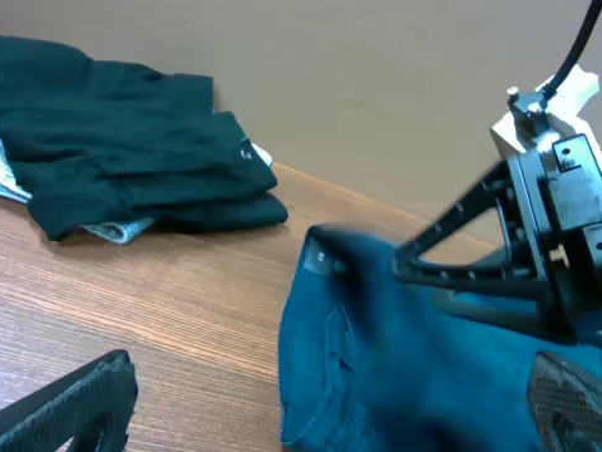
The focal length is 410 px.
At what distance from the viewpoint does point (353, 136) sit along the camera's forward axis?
58.0cm

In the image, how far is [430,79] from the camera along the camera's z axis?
20.67 inches

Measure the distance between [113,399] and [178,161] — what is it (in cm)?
31.0

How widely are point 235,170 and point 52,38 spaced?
35.4 cm

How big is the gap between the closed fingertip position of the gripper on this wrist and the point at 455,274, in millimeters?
111

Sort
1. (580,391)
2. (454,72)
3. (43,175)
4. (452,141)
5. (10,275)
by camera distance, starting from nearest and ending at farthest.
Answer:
(580,391)
(10,275)
(43,175)
(454,72)
(452,141)

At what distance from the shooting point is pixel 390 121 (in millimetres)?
562

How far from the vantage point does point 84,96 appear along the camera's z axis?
1.449 feet

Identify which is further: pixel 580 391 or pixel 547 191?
pixel 547 191

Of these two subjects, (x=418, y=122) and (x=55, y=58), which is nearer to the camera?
(x=55, y=58)

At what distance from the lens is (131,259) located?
0.349 meters

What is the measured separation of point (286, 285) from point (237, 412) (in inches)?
5.52

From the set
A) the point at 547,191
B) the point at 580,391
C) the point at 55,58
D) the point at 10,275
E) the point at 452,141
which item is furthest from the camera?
the point at 452,141

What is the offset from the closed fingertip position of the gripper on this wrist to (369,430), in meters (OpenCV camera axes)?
(0.041, 0.110, 0.187)

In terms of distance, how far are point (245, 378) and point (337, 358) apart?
73mm

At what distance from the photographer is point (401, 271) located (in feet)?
0.691

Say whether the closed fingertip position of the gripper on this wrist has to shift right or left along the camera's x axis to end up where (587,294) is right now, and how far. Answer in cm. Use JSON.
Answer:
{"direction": "right", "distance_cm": 11.5}

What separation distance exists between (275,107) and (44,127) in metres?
0.289

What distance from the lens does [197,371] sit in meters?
0.282

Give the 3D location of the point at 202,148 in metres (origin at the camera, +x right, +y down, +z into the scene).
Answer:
(-0.094, -0.074, 0.402)

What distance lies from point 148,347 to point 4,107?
0.258m

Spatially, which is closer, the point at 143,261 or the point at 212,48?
the point at 143,261

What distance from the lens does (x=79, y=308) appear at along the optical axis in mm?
294

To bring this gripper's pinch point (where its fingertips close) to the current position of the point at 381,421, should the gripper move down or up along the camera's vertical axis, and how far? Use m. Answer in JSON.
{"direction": "down", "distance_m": 0.108}

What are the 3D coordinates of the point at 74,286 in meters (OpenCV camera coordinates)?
(-0.163, 0.044, 0.308)

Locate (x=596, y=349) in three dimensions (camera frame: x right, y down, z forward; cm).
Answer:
(32.3, 13.5, 41.5)

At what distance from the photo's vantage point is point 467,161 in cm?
57.8
